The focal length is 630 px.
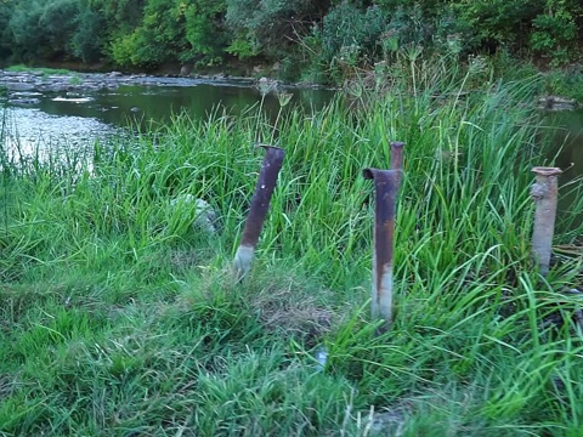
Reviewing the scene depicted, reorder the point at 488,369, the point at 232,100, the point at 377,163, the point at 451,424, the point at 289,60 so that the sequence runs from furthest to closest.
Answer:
the point at 289,60 > the point at 232,100 > the point at 377,163 > the point at 488,369 > the point at 451,424

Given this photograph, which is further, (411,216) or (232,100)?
(232,100)

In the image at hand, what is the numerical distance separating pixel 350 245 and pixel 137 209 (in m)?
1.40

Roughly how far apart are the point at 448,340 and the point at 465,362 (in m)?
0.15

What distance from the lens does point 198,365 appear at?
2259 mm

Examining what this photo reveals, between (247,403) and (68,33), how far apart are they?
120 feet

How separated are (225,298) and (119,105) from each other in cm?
1118

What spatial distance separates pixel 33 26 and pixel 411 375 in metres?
37.4

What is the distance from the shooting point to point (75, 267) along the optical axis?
125 inches

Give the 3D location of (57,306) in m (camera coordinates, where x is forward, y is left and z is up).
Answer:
(2.70, 1.02, -0.38)

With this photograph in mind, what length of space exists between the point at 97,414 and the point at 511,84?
3901mm

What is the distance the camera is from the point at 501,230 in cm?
365

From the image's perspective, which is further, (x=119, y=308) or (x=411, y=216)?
(x=411, y=216)

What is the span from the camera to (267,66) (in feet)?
77.5

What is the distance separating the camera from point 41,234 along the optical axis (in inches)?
140

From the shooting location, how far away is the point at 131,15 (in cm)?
3270

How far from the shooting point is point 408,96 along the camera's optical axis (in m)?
4.70

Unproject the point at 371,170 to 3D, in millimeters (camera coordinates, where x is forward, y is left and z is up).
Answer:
(2337, -292, 177)

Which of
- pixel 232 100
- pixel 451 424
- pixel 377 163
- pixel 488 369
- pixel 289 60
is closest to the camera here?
pixel 451 424

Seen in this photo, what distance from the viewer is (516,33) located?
18.0 metres

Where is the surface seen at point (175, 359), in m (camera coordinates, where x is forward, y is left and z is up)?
(2.25, 0.42, -0.51)

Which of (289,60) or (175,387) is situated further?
(289,60)

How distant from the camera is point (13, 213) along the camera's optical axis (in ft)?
13.0
